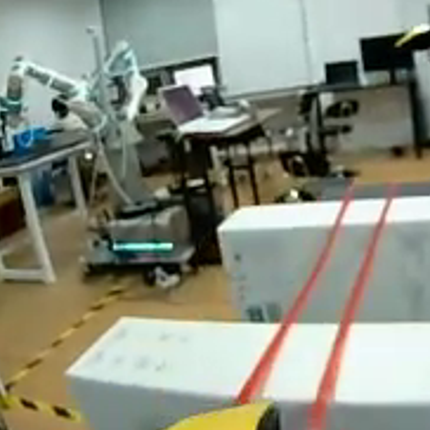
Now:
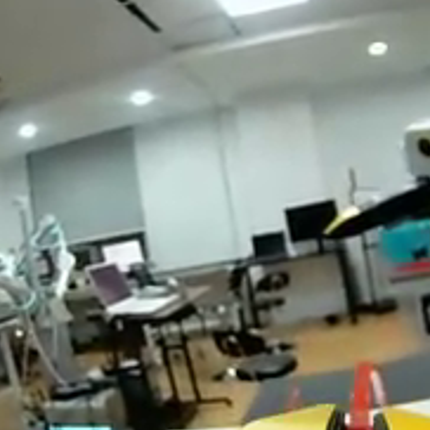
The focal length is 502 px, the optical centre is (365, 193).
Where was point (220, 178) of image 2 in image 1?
[297, 5]
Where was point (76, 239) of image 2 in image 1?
[149, 65]
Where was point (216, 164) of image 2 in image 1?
out of view
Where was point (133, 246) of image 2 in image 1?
[205, 71]
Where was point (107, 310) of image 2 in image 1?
[177, 129]
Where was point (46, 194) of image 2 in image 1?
[119, 22]
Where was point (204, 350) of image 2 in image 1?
[269, 172]
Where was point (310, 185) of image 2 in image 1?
[387, 16]
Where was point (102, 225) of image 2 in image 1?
[175, 50]
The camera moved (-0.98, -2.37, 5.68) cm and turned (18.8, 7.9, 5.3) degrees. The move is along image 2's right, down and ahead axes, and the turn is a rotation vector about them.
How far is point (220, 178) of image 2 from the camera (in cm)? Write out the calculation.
Match in image 1: (297, 5)
Lens distortion: too large to triangulate
Depth: about 505.5 cm
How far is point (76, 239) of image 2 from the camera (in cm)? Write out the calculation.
Match in image 1: (149, 65)
Lens distortion: too large to triangulate
Depth: about 492.9 cm
